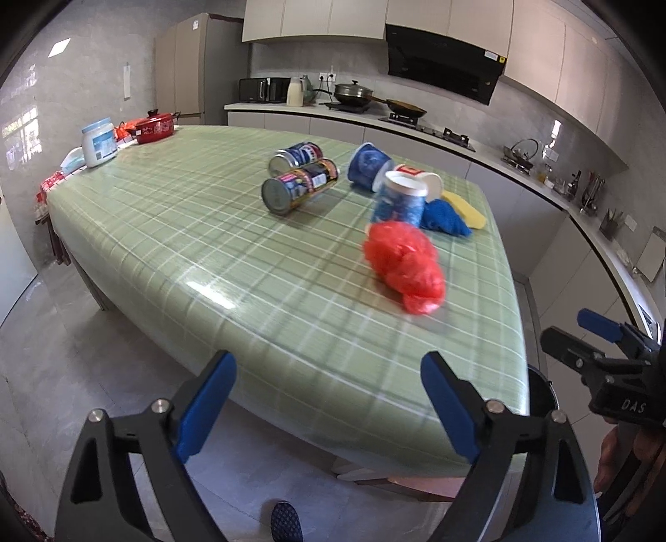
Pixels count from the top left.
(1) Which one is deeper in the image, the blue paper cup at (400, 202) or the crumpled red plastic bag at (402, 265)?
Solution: the blue paper cup
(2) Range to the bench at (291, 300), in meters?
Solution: The bench at (291, 300) sits about 0.229 m away.
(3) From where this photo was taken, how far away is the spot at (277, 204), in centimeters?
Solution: 32.2 cm.
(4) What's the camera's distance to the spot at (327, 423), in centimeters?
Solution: I'd estimate 18.1 cm.
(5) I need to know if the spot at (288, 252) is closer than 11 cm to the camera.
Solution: nope
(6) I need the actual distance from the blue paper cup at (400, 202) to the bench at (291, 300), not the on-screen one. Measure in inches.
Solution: About 6.2 in, straight-line.
